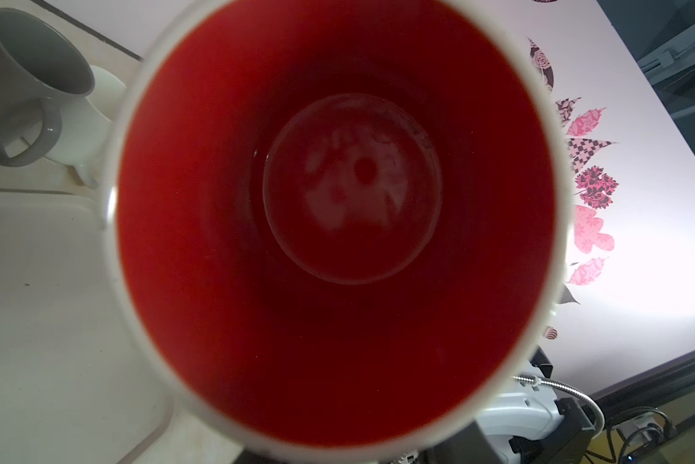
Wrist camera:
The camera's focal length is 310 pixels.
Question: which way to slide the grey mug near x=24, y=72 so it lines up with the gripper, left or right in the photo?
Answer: right

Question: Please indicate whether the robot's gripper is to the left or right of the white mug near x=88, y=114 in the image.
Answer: right

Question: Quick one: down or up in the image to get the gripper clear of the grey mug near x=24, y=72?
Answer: down

